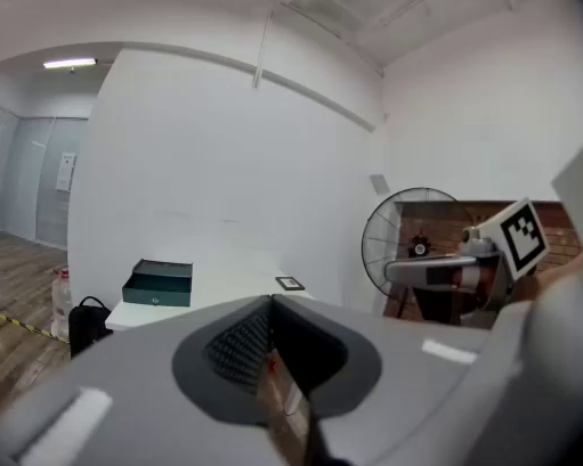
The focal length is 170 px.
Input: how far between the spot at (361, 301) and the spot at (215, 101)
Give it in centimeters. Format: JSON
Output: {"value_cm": 212.4}
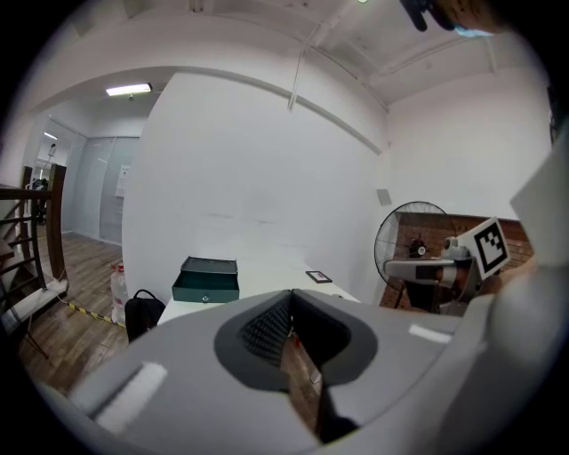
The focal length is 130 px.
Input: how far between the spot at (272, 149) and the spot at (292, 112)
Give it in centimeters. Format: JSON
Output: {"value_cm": 39.8}
